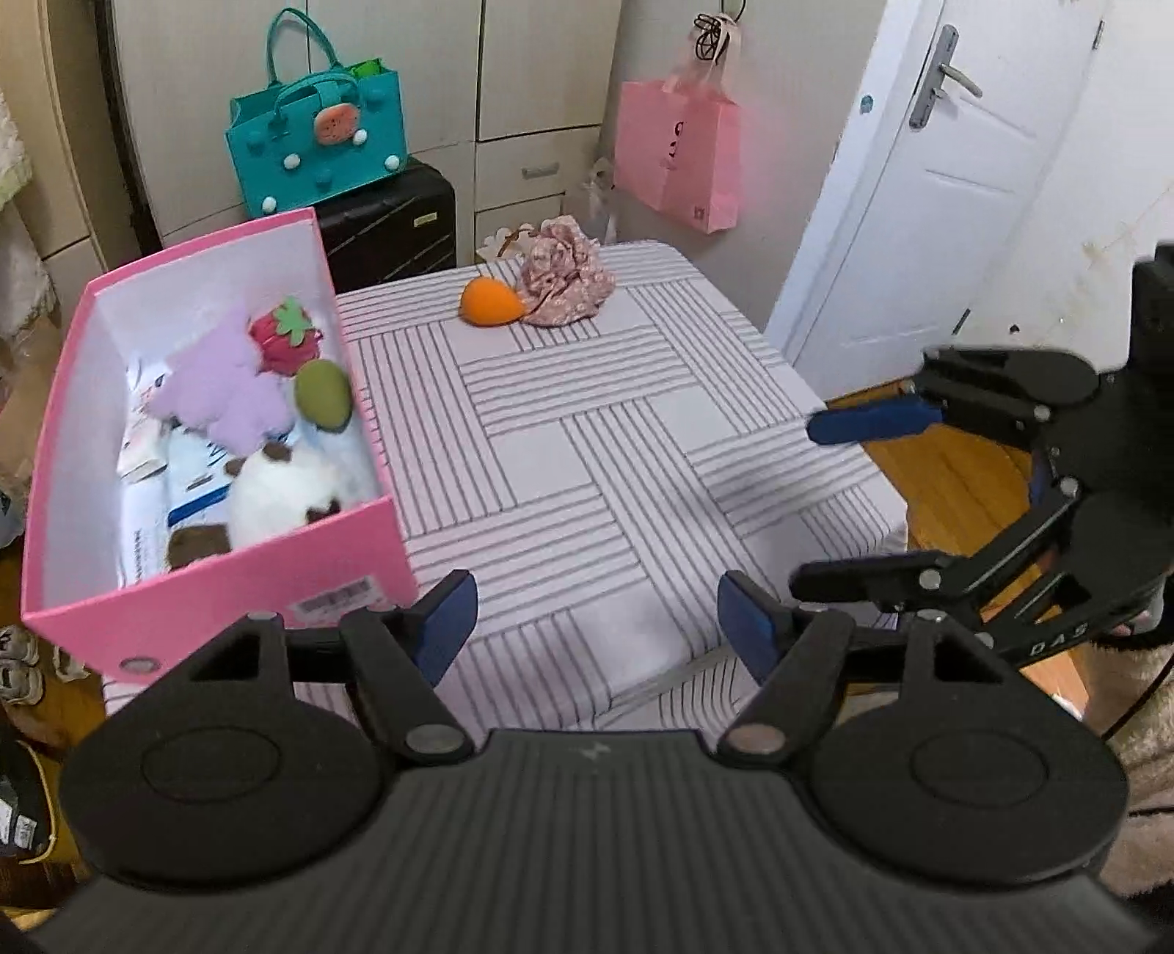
Question: Moving straight at a fixed speed, which of the white fluffy toy seen at <283, 496> or the red strawberry seen at <283, 342> would take the camera fewer seconds to touch?
Answer: the white fluffy toy

Question: If the pink flowery scrunchie were pushed toward the left edge of the photo, would it get horizontally farther from the red strawberry seen at <283, 342>?
Answer: no

Question: If the pink flowery scrunchie were pushed directly away from the white fluffy toy seen at <283, 496>, would it move to the right or left in the image?
Answer: right

Question: Which side of the image, left or right, is nearer to the white fluffy toy seen at <283, 496>?
Answer: left

Question: If the true camera distance of the pink flowery scrunchie were mistakenly recorded as the distance of the white fluffy toy seen at <283, 496>, would the recorded value for the white fluffy toy seen at <283, 496> be too low or too high?
Answer: too high

